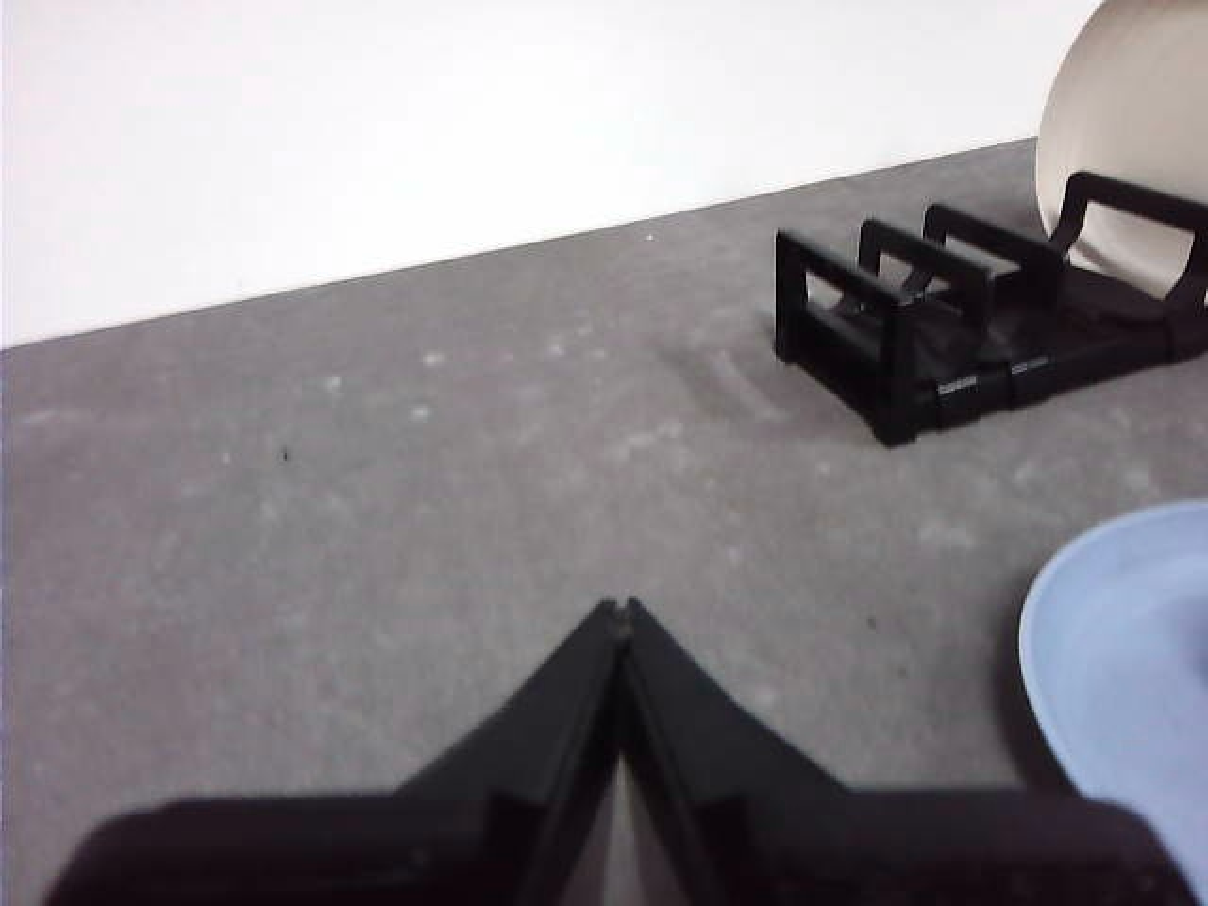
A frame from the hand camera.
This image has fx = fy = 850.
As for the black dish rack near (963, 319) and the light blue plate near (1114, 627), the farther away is the black dish rack.
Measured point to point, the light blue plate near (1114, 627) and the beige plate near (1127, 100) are 35.6 centimeters apart.
